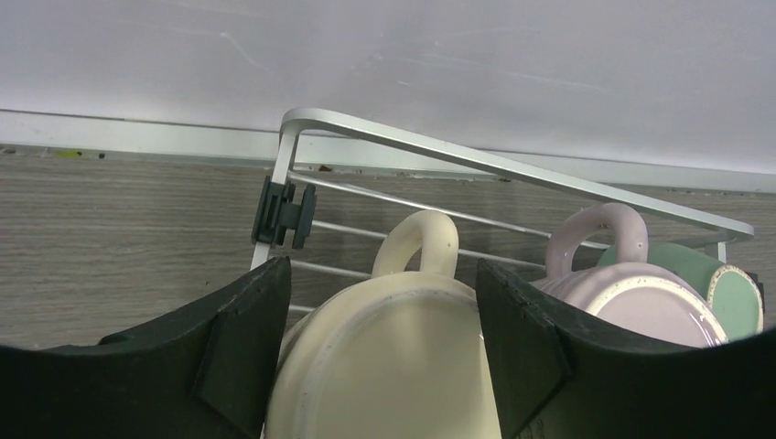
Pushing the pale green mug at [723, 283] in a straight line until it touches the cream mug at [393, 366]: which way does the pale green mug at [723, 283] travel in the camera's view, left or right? left
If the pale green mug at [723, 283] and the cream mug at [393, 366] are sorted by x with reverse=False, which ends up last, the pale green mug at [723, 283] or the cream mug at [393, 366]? the pale green mug
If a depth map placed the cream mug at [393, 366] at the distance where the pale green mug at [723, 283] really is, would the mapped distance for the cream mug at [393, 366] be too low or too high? too high
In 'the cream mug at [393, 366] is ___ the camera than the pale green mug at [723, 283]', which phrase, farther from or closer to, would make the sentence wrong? farther from
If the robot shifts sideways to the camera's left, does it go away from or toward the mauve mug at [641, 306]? away from
